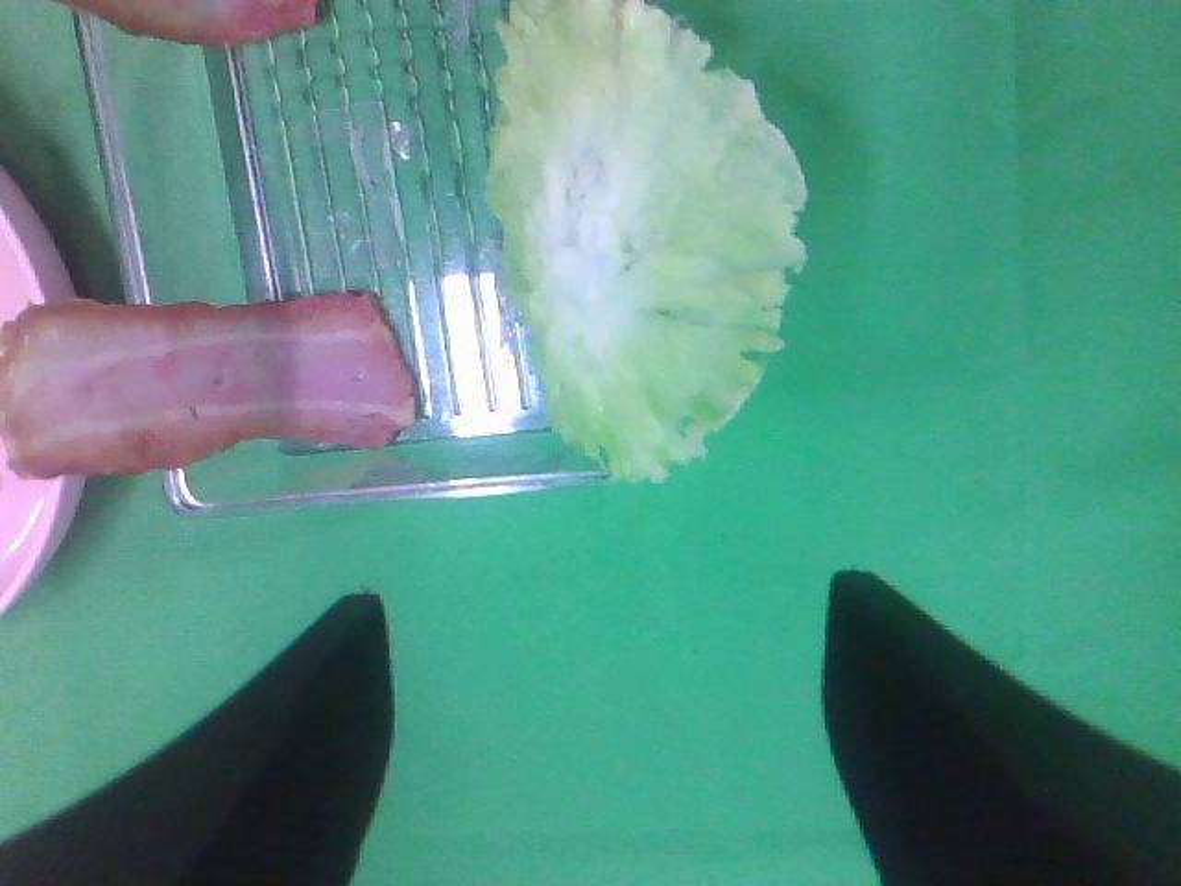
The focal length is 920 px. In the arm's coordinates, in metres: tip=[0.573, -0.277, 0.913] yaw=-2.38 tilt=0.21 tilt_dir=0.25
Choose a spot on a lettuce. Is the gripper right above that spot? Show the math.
Lettuce: at (646, 189)
Spot straight below the gripper: (662, 424)
Gap right in the image ≈ -0.006 m
Gap up in the image ≈ 0.055 m
Image right, in the arm's axes = (cos(yaw), sin(yaw)) = (cos(-2.38), sin(-2.38)) = (-0.724, -0.690)
Image up, in the arm's axes = (-sin(yaw), cos(yaw)) = (0.690, -0.724)
Move = gap right · image right + gap up · image up = -0.006 · (-0.724, -0.690) + 0.055 · (0.690, -0.724) = (0.042, -0.036) m
New position = tip + move = (0.573, -0.277) + (0.042, -0.036) = (0.615, -0.313) m
Distance to move = √(0.042² + (-0.036)²) = 0.055 m
Lined up (within 0.02 m)? 0.055 ≥ 0.02, so no
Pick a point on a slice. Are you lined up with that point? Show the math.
Slice: at (113, 388)
Spot straight below the gripper: (662, 424)
Gap right in the image ≈ -0.138 m
Gap up in the image ≈ 0.003 m
Image right, in the arm's axes = (cos(yaw), sin(yaw)) = (cos(-2.38), sin(-2.38)) = (-0.724, -0.690)
Image up, in the arm's axes = (-sin(yaw), cos(yaw)) = (0.690, -0.724)
Move = gap right · image right + gap up · image up = -0.138 · (-0.724, -0.690) + 0.003 · (0.690, -0.724) = (0.102, 0.093) m
New position = tip + move = (0.573, -0.277) + (0.102, 0.093) = (0.675, -0.184) m
Distance to move = √(0.102² + 0.093²) = 0.138 m
Lined up (within 0.02 m)? 0.138 ≥ 0.02, so no
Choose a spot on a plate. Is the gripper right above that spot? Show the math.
Plate: at (39, 508)
Spot straight below the gripper: (662, 424)
Gap right in the image ≈ -0.208 m
Gap up in the image ≈ -0.053 m
Image right, in the arm's axes = (cos(yaw), sin(yaw)) = (cos(-2.38), sin(-2.38)) = (-0.724, -0.690)
Image up, in the arm's axes = (-sin(yaw), cos(yaw)) = (0.690, -0.724)
Move = gap right · image right + gap up · image up = -0.208 · (-0.724, -0.690) + (-0.053) · (0.690, -0.724) = (0.114, 0.182) m
New position = tip + move = (0.573, -0.277) + (0.114, 0.182) = (0.687, -0.095) m
Distance to move = √(0.114² + 0.182²) = 0.215 m
Lined up (within 0.02 m)? 0.215 ≥ 0.02, so no
